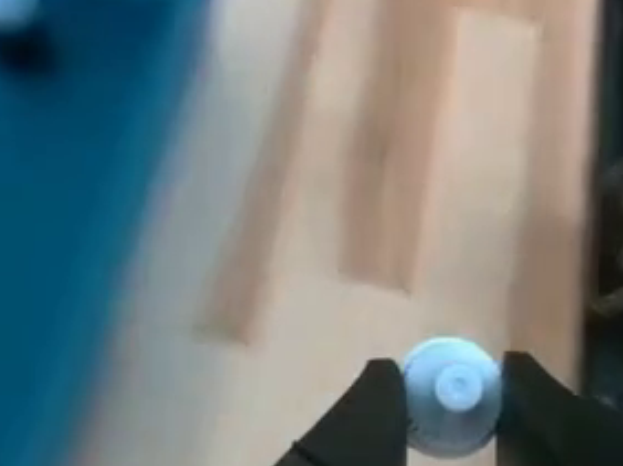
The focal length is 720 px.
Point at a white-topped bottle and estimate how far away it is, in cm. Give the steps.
Location: (447, 365)
Edges: (451, 339), (451, 458)
Apparent span = 458 - 339 = 119 px
Real span ≈ 1.8 cm
Distance from the camera = focal length × real span / apparent span = 720 × 1.8 / 119 = 10.9 cm
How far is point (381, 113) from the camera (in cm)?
24.0
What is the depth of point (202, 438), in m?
0.191
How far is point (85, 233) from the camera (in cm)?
20.1
